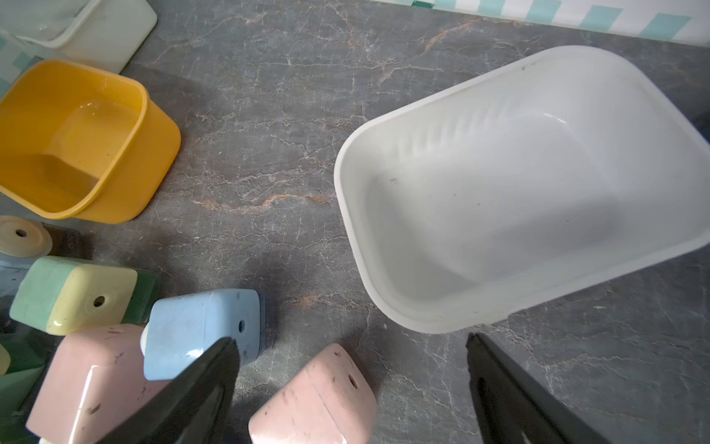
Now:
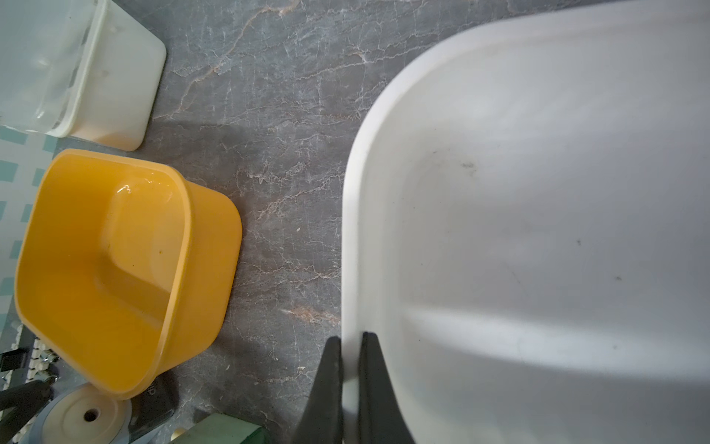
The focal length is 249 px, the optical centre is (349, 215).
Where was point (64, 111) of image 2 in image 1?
[62, 32]
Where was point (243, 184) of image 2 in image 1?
[189, 119]
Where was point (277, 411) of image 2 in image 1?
[170, 266]
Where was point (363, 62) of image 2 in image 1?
[288, 64]
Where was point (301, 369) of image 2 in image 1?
[196, 238]
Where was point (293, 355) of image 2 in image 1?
[193, 230]
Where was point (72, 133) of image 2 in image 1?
[63, 49]
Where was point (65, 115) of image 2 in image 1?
[62, 34]
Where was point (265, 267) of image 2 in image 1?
[189, 173]
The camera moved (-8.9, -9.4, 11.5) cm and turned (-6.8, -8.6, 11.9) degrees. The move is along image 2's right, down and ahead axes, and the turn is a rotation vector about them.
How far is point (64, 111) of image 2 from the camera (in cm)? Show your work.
Match in image 1: (62, 32)
Lens distortion: small, but non-square pixels can throw off triangulation
Depth by eye: about 25.3 cm
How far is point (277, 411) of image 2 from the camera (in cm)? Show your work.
Match in image 1: (170, 266)
Lens distortion: small, but non-square pixels can throw off triangulation
Depth by eye: about 20.3 cm
